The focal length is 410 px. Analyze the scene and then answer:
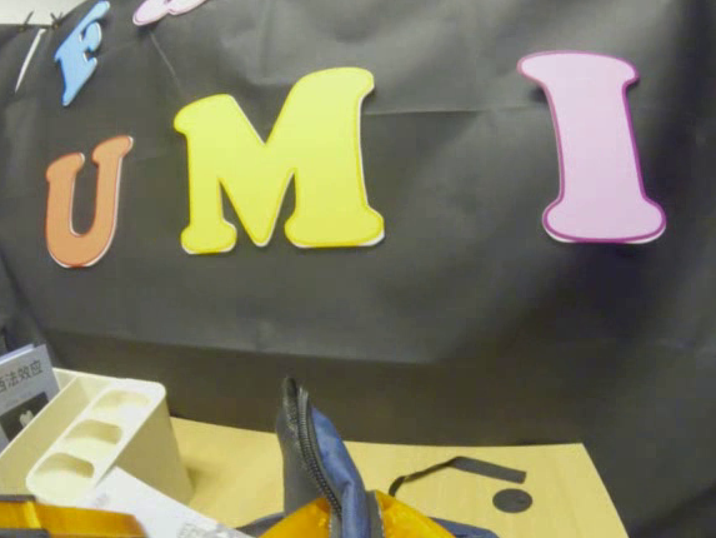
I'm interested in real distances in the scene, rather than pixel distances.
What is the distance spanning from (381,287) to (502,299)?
158 mm

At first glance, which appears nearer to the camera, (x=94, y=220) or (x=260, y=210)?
(x=260, y=210)

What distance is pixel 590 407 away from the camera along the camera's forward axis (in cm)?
49.2

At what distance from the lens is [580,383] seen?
1.603 ft

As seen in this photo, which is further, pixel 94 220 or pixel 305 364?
pixel 94 220

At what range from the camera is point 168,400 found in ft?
2.274

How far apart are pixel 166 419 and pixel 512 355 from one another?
450mm

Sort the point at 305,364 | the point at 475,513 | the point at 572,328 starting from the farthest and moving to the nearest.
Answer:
the point at 305,364
the point at 572,328
the point at 475,513

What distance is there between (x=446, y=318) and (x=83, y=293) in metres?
0.744

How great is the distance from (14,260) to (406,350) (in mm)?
1077

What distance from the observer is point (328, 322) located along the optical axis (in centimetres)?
56.8

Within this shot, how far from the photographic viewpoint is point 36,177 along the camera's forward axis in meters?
0.809

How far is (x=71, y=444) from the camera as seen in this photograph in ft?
1.137

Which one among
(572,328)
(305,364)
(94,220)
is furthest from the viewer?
(94,220)

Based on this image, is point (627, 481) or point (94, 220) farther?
point (94, 220)

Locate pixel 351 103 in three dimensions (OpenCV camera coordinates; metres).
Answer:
(-0.007, -0.269, 0.541)

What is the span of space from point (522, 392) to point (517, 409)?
0.037 m

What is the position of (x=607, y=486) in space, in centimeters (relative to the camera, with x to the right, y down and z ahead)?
(40.6, 36.1, 47.2)

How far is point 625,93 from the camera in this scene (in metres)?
0.389

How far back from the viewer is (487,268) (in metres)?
0.489

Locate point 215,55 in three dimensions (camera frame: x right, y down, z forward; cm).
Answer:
(-24.6, -45.4, 62.2)

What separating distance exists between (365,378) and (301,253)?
0.723 ft

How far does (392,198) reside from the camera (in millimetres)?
529
